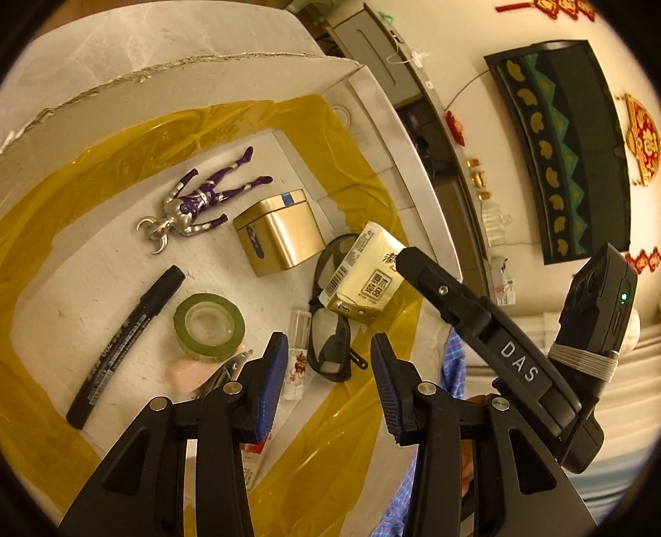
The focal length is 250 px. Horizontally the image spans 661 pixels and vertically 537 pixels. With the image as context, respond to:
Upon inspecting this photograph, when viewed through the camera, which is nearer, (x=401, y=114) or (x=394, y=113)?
(x=394, y=113)

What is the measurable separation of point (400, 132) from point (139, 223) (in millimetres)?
202

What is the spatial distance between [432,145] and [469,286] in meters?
0.938

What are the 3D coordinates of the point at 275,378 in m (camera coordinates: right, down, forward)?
(-0.020, 0.041, 0.091)

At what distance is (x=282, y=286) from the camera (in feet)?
0.718

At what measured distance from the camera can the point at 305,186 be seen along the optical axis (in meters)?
0.247

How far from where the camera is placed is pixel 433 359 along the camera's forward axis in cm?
18.2

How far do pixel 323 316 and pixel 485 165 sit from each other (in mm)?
1652

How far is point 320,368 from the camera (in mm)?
216

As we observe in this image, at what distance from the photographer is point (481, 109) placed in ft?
3.554

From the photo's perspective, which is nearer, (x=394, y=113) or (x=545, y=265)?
(x=394, y=113)

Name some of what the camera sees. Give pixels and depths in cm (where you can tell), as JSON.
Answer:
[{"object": "tissue pack", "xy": [364, 277], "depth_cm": 19.7}, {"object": "white box", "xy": [103, 103]}]

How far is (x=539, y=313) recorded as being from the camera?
160.6 cm

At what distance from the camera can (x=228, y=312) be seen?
16.0 centimetres

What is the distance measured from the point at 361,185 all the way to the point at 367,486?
0.793 ft

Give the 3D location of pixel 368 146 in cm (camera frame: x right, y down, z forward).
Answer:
(3.5, -10.7, 19.3)

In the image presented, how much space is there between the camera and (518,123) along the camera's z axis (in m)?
0.949

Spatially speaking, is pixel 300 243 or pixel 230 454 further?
pixel 300 243
